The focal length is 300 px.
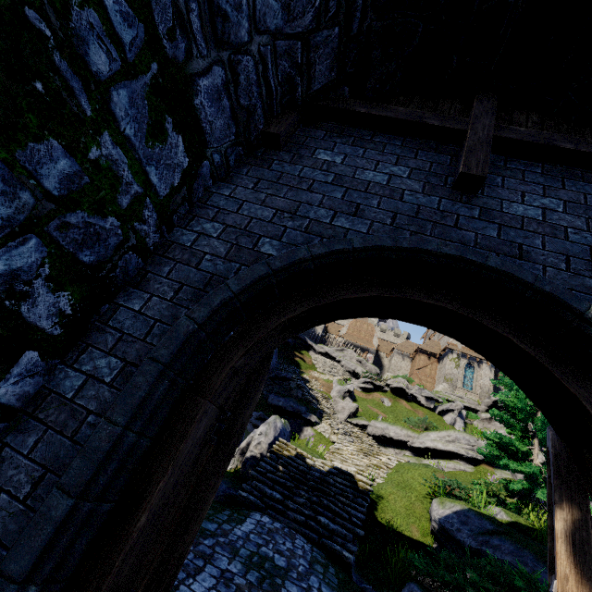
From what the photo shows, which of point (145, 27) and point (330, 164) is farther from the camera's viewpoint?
point (330, 164)

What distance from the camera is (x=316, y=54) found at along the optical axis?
3.14 metres

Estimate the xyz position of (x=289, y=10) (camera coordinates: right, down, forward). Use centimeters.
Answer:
(-6, -265, 275)

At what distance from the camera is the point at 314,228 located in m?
2.80

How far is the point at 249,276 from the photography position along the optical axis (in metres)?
2.21

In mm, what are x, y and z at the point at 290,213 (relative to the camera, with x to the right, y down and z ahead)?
(-50, -817, 2920)

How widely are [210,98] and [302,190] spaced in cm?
116

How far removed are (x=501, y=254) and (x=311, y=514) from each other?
368 inches

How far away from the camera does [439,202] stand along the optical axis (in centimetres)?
294

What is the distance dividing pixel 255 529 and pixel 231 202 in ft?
24.9

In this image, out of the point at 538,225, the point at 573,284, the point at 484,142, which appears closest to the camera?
the point at 573,284

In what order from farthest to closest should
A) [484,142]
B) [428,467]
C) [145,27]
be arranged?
[428,467] → [484,142] → [145,27]

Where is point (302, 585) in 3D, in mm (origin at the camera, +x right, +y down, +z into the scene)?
(112, 5381, 5492)

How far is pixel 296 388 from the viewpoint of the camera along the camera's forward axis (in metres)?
24.0

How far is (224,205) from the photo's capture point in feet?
9.87

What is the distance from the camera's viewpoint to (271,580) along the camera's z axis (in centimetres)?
523

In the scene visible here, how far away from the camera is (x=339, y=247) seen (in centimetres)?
232

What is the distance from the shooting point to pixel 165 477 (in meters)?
1.82

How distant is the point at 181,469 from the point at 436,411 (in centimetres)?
3361

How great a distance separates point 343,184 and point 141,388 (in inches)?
103

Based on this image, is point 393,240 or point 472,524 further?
point 472,524

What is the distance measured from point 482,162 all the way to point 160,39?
287 centimetres

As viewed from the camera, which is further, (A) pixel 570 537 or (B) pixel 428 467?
(B) pixel 428 467
